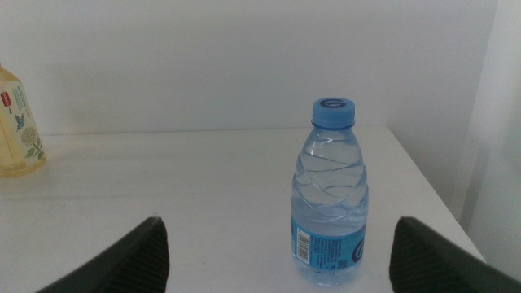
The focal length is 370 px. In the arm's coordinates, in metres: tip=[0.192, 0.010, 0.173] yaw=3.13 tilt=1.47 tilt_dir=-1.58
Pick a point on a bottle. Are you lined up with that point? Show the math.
Bottle: at (330, 196)
Going straight down, the gripper lands: below the picture
Gap right in the picture ≈ 0.044 m
Gap up in the picture ≈ 0.142 m
Picture right, in the arm's axes = (cos(yaw), sin(yaw)) = (cos(3.13), sin(3.13)) = (-1.000, 0.012)
Picture up, in the arm's axes = (-sin(yaw), cos(yaw)) = (-0.012, -1.000)
Move = gap right * picture right + gap up * picture up = 0.044 * (-1.000, 0.012) + 0.142 * (-0.012, -1.000) = (-0.046, -0.141) m
New position = tip + move = (0.192, 0.010) + (-0.046, -0.141) = (0.146, -0.131) m
Distance to move = sqrt((-0.046)^2 + (-0.141)^2) = 0.148 m
Lined up (within 0.02 m)? 0.148 >= 0.02, so no
